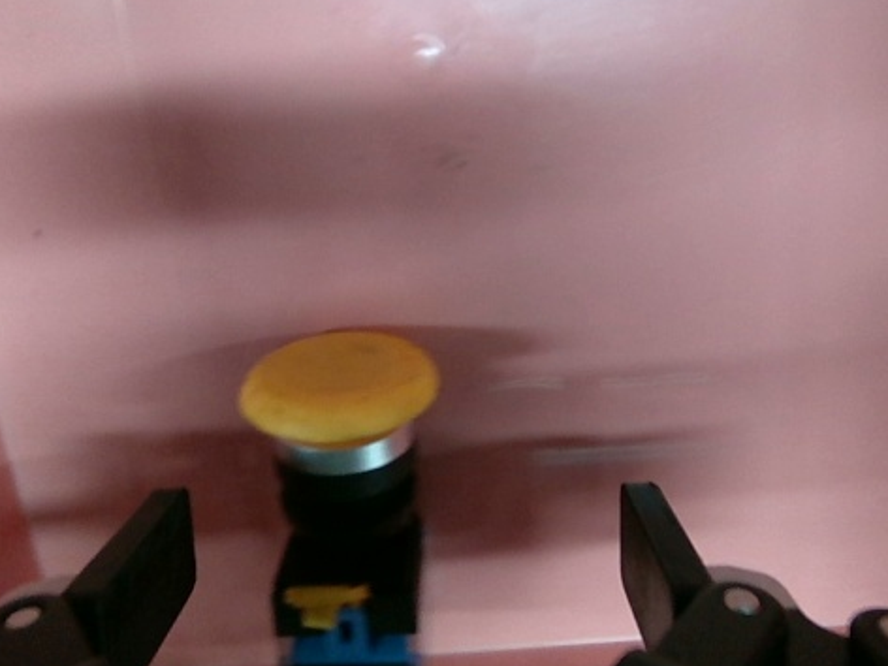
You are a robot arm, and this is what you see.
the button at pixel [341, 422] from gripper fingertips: 3.8 centimeters
